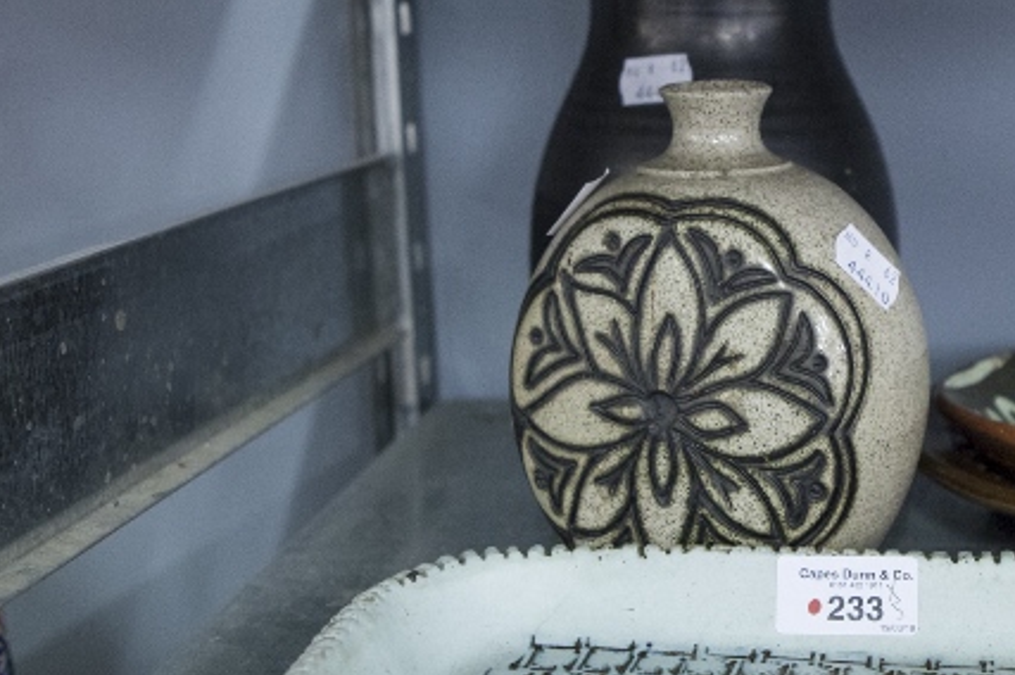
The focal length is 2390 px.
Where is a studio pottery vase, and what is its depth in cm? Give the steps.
Position in the image: (721, 352)
Endpoints: (707, 81), (726, 543)
Size in pixels = sqrt((726 - 707)^2 + (543 - 81)^2) = 462 px
Physical size: about 15.4 cm
Distance from the camera = focal length * physical size / size in pixels = 2390 * 15.4 / 462 = 79.7 cm
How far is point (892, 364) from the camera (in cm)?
80.3
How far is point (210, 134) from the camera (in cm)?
113.7
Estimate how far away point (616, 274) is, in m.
0.790
